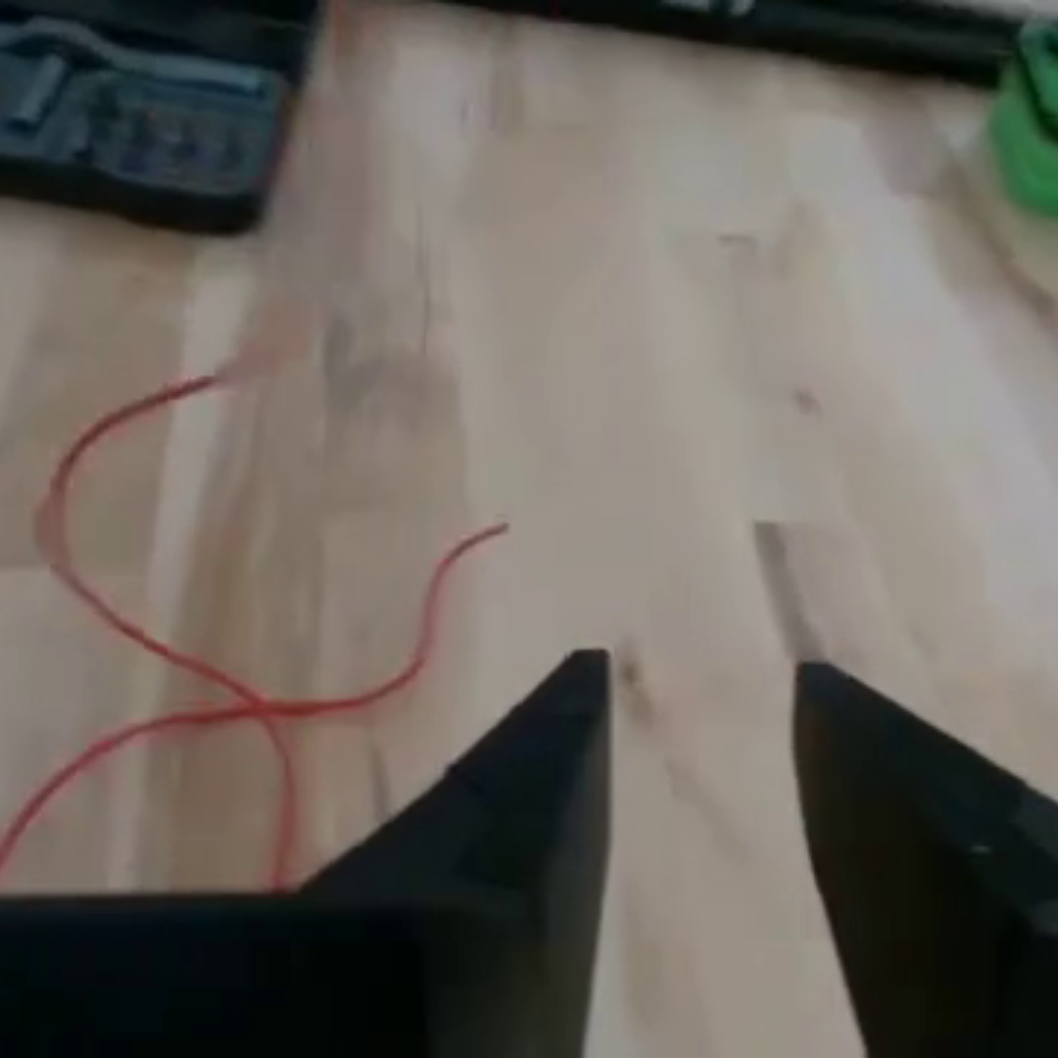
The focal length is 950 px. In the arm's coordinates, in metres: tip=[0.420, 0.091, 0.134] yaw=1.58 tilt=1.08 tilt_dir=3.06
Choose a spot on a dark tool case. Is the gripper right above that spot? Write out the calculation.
Dark tool case: pixel (30, 107)
Where the gripper would land: (556, 1011)
Gap right in the image ≈ -0.201 m
Gap up in the image ≈ 0.265 m
Image right, in the arm's axes = (cos(yaw), sin(yaw)) = (cos(1.58), sin(1.58)) = (-0.009, 1.000)
Image up, in the arm's axes = (-sin(yaw), cos(yaw)) = (-1.000, -0.009)
Move = gap right * image right + gap up * image up = -0.201 * (-0.009, 1.000) + 0.265 * (-1.000, -0.009) = (-0.263, -0.203) m
Target = tip + move = (0.420, 0.091) + (-0.263, -0.203) = (0.157, -0.112) m
Distance to move = sqrt((-0.263)^2 + (-0.203)^2) = 0.332 m
Lined up (within 0.02 m)? 0.332 >= 0.02, so no
